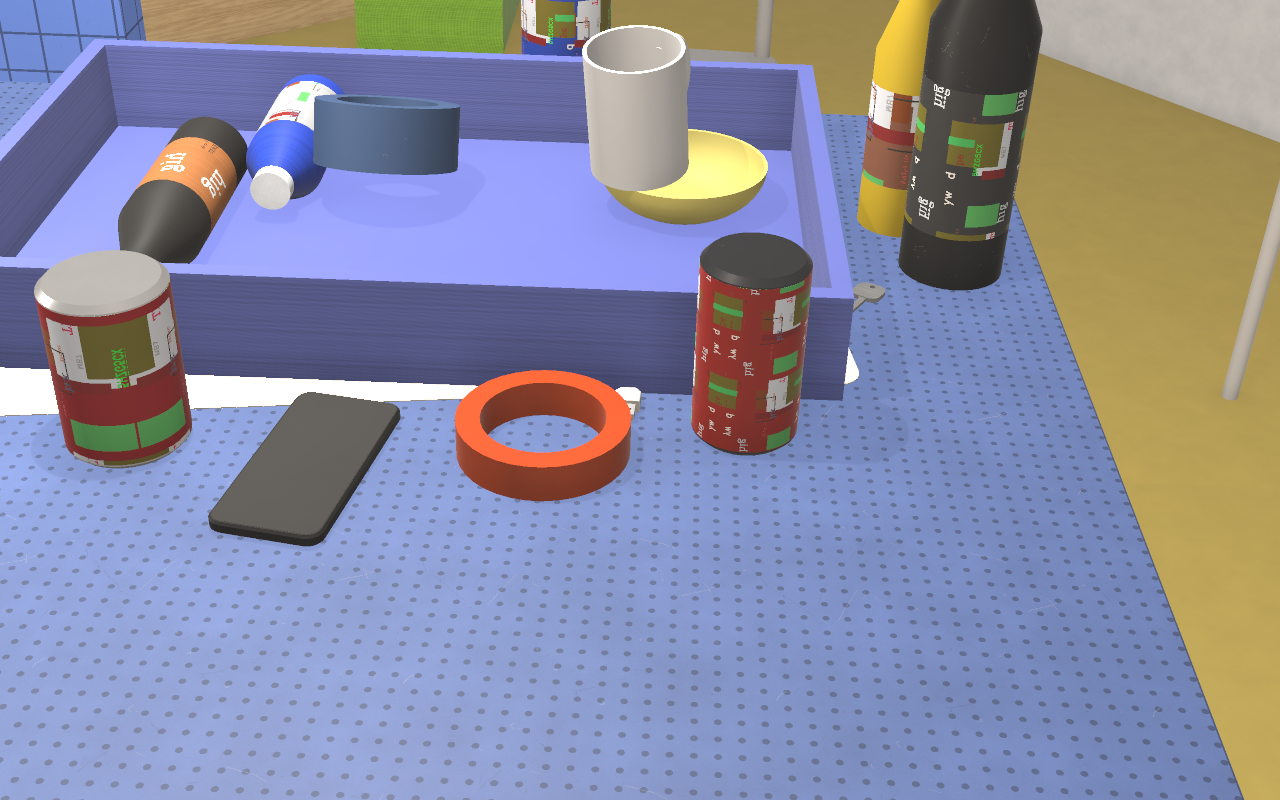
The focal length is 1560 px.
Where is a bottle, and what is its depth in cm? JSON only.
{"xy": [288, 144], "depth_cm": 118.6}
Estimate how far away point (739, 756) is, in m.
0.741
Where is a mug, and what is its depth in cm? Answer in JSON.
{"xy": [637, 106], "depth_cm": 111.9}
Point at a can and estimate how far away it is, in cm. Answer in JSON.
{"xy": [115, 357], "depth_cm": 87.7}
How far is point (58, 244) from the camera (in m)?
1.151
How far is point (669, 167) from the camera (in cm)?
116.0
